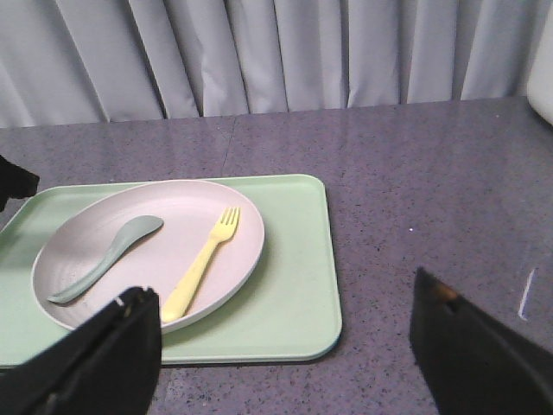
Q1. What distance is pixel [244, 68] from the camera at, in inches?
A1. About 28.5 in from the camera.

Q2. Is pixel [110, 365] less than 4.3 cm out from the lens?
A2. nope

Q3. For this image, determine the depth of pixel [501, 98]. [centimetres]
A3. Estimated at 71.8 cm.

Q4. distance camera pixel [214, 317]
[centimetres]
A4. 38.4 cm, roughly.

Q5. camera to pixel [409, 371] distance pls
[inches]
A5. I'd estimate 13.0 in.

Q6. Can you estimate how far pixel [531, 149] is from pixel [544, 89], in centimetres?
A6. 9.4 cm

